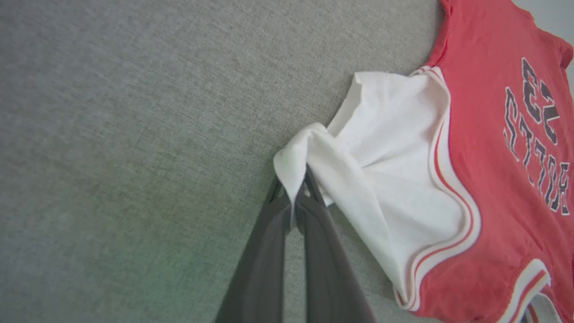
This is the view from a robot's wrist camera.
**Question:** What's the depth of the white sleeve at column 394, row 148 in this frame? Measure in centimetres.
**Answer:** Estimated at 13.3 cm.

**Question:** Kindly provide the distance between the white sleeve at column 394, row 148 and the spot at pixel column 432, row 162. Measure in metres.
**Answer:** 0.033 m

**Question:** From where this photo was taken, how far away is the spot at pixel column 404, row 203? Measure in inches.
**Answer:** 5.1 in or so.

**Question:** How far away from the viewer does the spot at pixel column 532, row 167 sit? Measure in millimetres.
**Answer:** 197 mm.

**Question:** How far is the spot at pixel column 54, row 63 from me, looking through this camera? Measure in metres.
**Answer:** It's roughly 0.079 m from the lens.

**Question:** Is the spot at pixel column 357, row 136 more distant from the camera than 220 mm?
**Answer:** No.

